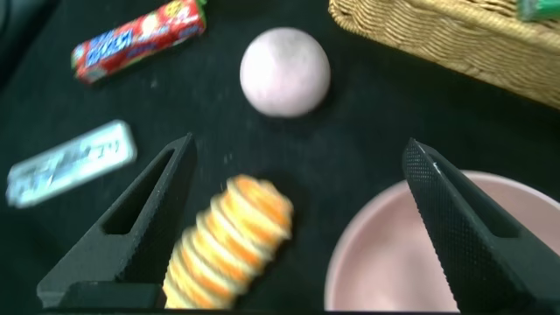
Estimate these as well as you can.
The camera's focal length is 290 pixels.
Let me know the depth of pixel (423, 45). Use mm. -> Depth: 218 mm.
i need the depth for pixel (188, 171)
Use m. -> Estimated at 0.119 m.
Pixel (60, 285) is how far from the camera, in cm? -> Its depth is about 6.5 cm.
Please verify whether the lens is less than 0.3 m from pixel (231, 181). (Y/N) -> Y
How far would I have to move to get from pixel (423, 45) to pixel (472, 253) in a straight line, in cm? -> The distance is about 18.8 cm.
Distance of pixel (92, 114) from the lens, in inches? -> Depth: 10.8 in.
